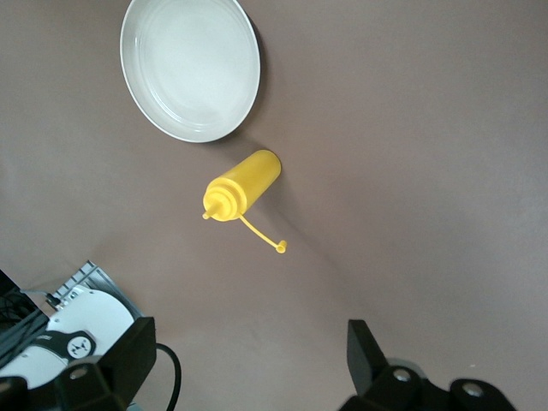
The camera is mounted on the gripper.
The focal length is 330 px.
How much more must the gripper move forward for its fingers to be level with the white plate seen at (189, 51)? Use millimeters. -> That'd be 299 millimeters.
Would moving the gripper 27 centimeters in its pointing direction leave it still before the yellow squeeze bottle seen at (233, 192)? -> No.
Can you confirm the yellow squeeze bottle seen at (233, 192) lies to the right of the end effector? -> No.
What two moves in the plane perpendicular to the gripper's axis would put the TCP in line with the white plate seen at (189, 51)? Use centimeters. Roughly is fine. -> Shift 10 centimeters left and 23 centimeters up.
